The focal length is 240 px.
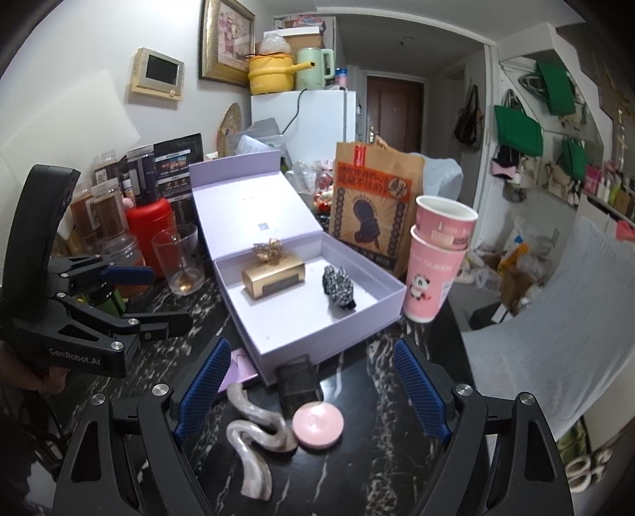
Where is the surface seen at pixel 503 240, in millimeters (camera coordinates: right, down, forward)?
(1710, -271, 1687)

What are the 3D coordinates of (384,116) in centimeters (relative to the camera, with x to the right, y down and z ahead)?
(113.0, -243.2, 316.4)

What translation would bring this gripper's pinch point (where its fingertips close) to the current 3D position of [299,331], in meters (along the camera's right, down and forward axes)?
(-0.020, 0.049, 0.207)

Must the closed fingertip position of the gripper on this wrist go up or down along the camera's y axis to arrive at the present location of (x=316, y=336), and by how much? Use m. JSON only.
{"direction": "down", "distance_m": 0.037}

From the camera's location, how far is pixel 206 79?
0.687m

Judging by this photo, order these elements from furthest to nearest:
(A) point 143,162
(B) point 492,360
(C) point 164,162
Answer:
(B) point 492,360 > (C) point 164,162 > (A) point 143,162

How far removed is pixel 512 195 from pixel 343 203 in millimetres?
1956

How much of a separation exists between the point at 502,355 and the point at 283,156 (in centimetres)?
92.8

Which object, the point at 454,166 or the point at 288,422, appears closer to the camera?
the point at 288,422

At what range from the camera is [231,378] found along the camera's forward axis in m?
0.252

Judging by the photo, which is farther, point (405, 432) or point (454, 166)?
point (454, 166)

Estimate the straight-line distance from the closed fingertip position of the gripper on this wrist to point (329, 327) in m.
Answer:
0.146

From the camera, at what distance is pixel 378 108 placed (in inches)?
122.74

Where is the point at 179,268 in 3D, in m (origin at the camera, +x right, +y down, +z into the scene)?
(-0.226, -0.004, 0.370)

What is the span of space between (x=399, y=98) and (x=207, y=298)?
4.041 meters

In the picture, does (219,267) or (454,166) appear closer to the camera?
(219,267)

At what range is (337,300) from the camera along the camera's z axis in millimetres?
343

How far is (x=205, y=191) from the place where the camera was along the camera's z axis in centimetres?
48.1

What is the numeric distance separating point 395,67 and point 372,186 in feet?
12.107

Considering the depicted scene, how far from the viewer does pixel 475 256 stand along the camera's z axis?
1.746 metres

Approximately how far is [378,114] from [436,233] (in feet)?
12.698

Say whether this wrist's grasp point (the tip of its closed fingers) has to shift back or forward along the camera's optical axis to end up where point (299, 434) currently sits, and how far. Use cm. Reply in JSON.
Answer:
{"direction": "forward", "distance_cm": 6.6}

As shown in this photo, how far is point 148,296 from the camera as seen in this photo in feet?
1.297

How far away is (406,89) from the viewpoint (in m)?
2.829

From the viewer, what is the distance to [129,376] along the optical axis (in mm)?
247

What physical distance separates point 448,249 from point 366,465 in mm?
261

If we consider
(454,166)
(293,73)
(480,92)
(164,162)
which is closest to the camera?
(164,162)
